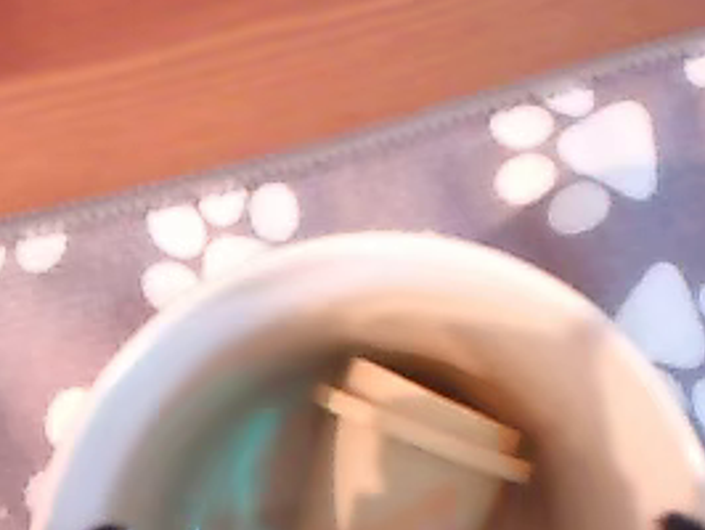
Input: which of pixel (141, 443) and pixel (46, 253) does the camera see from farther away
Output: pixel (46, 253)
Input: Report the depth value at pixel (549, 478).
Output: 176 millimeters
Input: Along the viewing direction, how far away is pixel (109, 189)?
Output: 224 millimeters
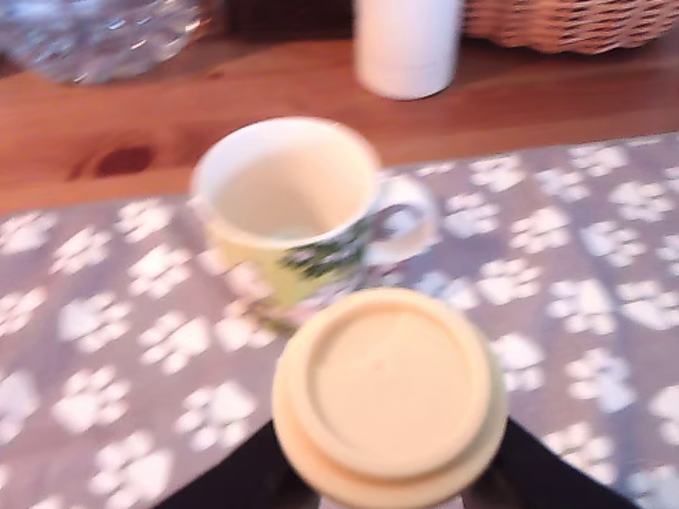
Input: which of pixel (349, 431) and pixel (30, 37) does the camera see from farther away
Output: pixel (30, 37)
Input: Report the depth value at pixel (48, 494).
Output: 270 millimeters
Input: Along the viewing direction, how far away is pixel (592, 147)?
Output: 402 millimeters
